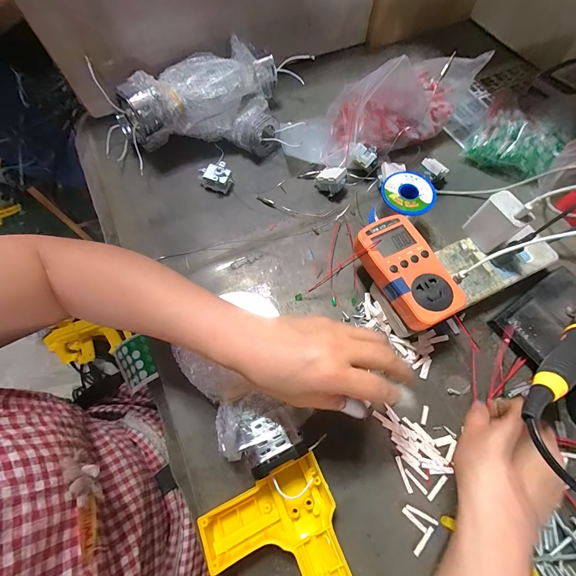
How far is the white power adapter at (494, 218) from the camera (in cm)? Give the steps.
Edges: (474, 244), (520, 201)
Actual span ≈ 7.5 cm
Apparent span = √((520 - 474)² + (244 - 201)²) = 63 px
Focal length ≈ 280 px
Depth = focal length · actual span / apparent span = 280 · 7.5 / 63 = 33.3 cm
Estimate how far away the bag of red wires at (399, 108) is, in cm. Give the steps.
Edges: (326, 115), (492, 57)
Actual span ≈ 25.7 cm
Apparent span = √((492 - 326)² + (115 - 57)²) = 176 px
Depth = focal length · actual span / apparent span = 280 · 25.7 / 176 = 40.9 cm
